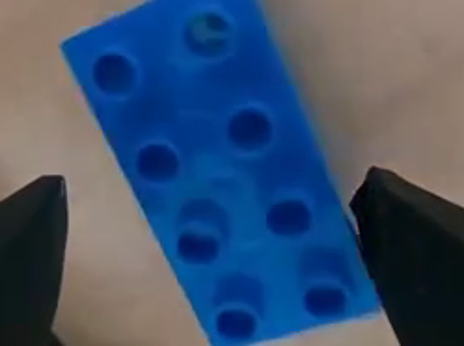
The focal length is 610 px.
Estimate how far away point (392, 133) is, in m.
0.115
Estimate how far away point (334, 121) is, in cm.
11.7
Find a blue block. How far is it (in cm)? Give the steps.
Location: (177, 66)
Edge pixels: (140, 202), (311, 133)
Span in the image = √((311 − 140)² + (202 − 133)²) = 184 px
Real span ≈ 3.2 cm
Depth = focal length × real span ÷ span in the image = 610 × 3.2 ÷ 184 = 10.6 cm
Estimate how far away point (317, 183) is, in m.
0.101
